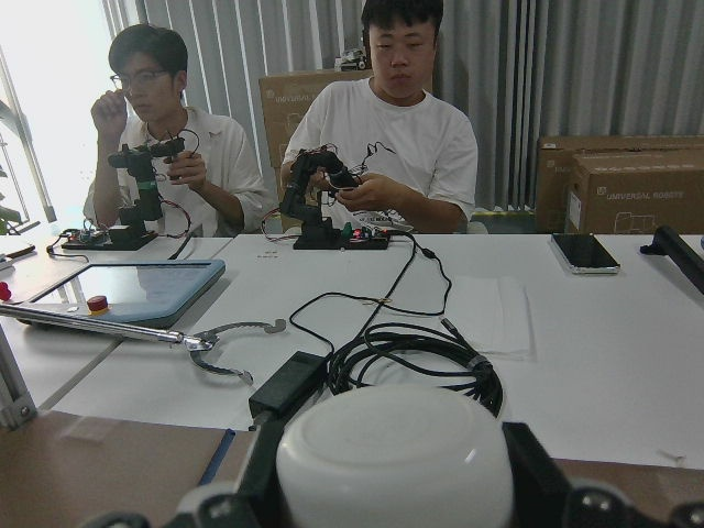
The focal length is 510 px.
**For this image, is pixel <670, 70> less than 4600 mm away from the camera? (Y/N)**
Y

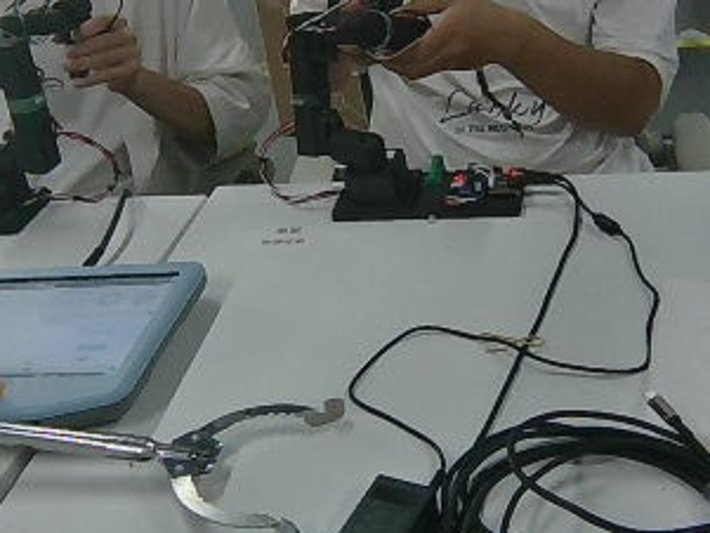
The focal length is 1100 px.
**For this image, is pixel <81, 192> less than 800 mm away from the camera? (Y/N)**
N

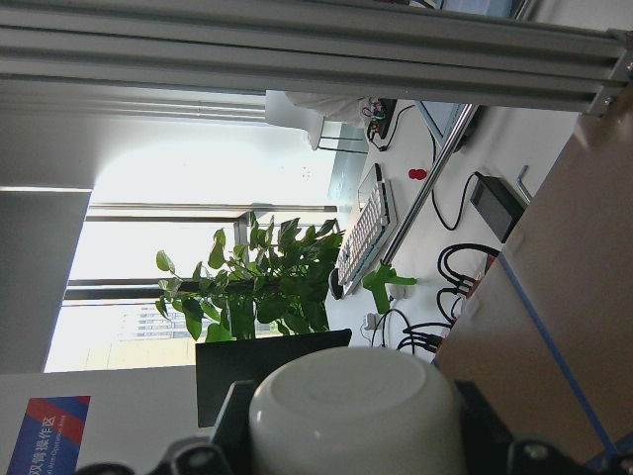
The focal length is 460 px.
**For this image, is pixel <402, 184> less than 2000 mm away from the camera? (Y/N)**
Y

